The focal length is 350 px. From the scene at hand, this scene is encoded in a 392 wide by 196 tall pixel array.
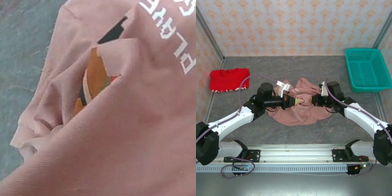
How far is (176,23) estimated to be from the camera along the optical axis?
0.21m

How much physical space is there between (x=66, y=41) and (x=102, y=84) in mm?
97

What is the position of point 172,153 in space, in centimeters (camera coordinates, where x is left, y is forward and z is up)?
(-4.2, 19.3, -3.1)

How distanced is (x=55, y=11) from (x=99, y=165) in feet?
0.83

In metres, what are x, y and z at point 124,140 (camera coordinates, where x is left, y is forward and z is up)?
(-0.015, 0.195, -0.024)

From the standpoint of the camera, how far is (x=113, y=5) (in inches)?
11.54

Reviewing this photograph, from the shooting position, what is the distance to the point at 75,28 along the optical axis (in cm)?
31.6

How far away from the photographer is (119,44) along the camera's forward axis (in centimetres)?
23.8

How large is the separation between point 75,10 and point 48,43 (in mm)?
74

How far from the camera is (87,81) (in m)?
0.27

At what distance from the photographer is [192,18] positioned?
0.666 ft

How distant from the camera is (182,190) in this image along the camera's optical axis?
17.7 cm

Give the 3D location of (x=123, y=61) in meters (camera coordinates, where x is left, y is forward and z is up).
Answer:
(-0.016, 0.225, 0.023)

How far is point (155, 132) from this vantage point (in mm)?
202

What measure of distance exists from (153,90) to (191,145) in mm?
42

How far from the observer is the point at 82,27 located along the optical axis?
309mm

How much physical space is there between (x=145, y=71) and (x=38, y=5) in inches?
9.65
